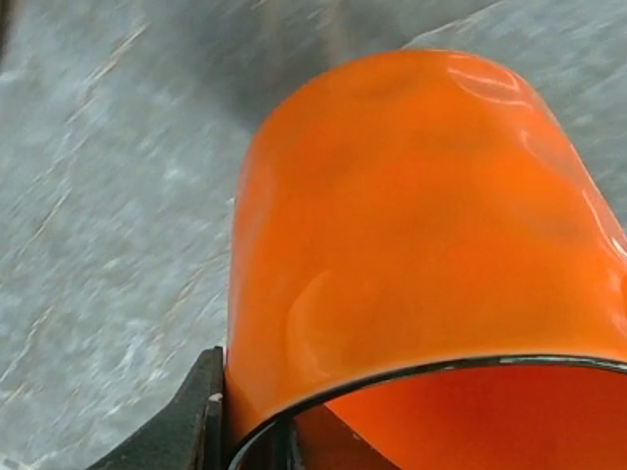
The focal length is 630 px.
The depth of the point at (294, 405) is 9.3cm.
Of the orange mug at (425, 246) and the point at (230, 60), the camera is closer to the orange mug at (425, 246).
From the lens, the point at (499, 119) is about 12.2cm away.
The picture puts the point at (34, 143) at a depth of 20.8cm.
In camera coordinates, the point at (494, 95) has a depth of 13.0cm.
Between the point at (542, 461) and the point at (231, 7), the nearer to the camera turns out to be the point at (542, 461).
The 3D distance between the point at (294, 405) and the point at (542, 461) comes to 7.8cm.
